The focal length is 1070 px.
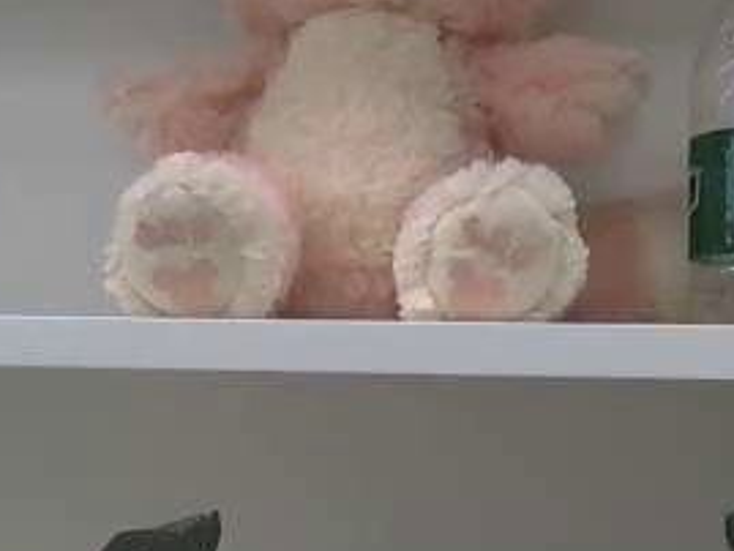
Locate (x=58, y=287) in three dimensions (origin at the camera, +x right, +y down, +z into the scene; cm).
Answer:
(-18.1, 0.7, 64.3)

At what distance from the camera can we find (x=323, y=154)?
0.469m

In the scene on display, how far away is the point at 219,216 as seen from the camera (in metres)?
0.394

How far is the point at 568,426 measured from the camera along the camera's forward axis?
1.933 feet

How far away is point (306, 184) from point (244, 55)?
9.4 centimetres

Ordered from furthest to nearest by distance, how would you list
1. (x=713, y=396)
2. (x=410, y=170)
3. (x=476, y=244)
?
1. (x=713, y=396)
2. (x=410, y=170)
3. (x=476, y=244)

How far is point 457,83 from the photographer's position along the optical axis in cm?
49.6

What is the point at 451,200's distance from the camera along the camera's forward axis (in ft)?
1.284

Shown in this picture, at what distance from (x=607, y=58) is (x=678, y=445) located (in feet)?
0.738

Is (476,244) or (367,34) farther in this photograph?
(367,34)

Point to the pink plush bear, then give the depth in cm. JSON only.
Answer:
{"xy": [361, 77], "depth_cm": 48.3}

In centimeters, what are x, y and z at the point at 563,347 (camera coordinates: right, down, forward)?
(6.6, 2.4, 35.6)

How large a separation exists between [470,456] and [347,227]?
195mm

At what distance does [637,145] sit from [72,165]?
1.078ft

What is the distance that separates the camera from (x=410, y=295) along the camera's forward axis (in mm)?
398

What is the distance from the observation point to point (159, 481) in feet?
2.049

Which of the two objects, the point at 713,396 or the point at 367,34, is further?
the point at 713,396

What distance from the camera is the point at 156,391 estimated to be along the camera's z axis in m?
0.629
